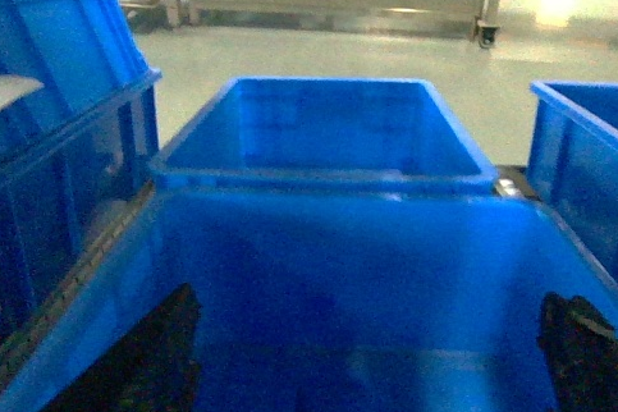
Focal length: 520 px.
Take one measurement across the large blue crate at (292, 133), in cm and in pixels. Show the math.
Actual span ≈ 32.0 cm
Edge pixels: (180, 131), (470, 138)
Apparent span = √((470 - 180)² + (138 - 131)²) = 290 px
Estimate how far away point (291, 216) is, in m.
0.425
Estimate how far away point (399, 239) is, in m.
0.431
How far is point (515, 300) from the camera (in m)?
0.435
